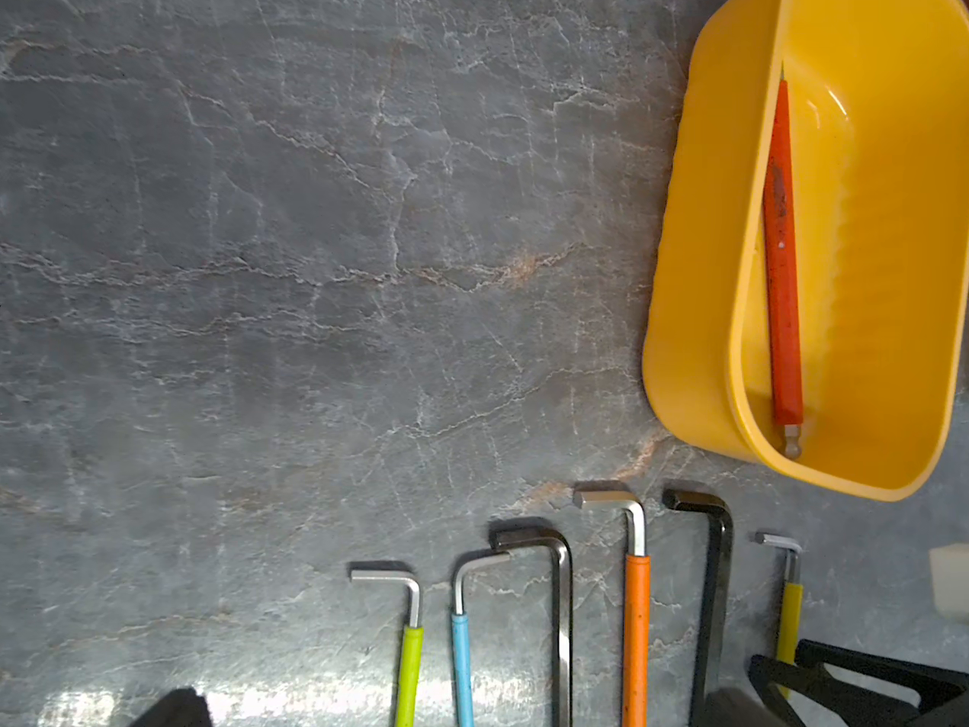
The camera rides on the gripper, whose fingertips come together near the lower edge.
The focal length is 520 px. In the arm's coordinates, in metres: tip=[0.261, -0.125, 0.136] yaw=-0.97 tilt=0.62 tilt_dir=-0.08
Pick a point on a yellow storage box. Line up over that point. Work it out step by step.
Yellow storage box: pixel (874, 47)
Where the gripper would land: (320, 559)
Offset right in the image ≈ 0.295 m
Offset up in the image ≈ 0.244 m
Image right, in the arm's axes = (cos(yaw), sin(yaw)) = (cos(-0.97), sin(-0.97)) = (0.565, -0.825)
Image up, in the arm's axes = (-sin(yaw), cos(yaw)) = (0.825, 0.565)
Move = offset right × image right + offset up × image up = 0.295 × (0.565, -0.825) + 0.244 × (0.825, 0.565) = (0.368, -0.106) m
New position = tip + move = (0.261, -0.125) + (0.368, -0.106) = (0.629, -0.231) m
Distance to move = √(0.368² + (-0.106)²) = 0.383 m
Lined up already (within 0.02 m)? 0.383 ≥ 0.02, so no
